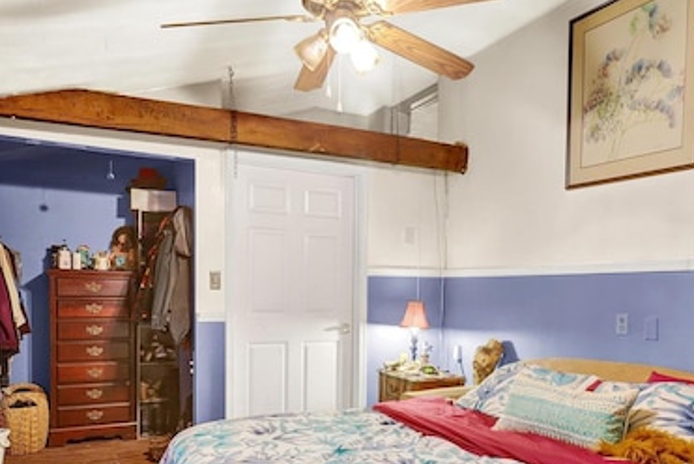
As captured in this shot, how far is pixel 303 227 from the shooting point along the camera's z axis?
430 centimetres

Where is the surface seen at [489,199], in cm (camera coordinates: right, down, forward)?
(103, -22, 405)

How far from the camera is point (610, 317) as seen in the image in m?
3.01

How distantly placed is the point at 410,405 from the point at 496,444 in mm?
742

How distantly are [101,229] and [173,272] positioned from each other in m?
1.27

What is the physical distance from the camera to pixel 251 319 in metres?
4.04

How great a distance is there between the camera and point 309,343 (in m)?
4.21

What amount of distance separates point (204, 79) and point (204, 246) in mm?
1131

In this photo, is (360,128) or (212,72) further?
(360,128)

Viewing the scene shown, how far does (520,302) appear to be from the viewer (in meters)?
3.62

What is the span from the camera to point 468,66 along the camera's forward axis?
2735 mm

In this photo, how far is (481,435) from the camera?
2173 millimetres

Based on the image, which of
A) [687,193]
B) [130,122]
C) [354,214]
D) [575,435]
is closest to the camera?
[575,435]

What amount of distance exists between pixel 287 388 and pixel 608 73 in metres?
2.96

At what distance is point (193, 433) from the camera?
2.27 meters

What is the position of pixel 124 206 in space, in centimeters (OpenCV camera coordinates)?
(-204, -21, 519)

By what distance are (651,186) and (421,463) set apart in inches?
77.9

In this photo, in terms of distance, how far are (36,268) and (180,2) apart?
3.34 meters

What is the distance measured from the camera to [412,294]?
14.5 feet

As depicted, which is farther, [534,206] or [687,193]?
[534,206]

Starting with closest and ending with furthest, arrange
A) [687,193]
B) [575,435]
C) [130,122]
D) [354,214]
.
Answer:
[575,435] → [687,193] → [130,122] → [354,214]

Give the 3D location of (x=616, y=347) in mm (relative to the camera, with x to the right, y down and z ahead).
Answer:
(1477, 635, 2957)

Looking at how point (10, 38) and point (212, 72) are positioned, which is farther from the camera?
point (212, 72)
